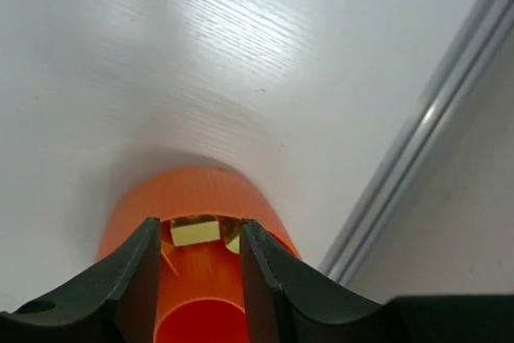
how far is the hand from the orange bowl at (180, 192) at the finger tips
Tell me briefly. Measured at the fingertips, my distance to the orange bowl at (180, 192) is 11.9 centimeters.
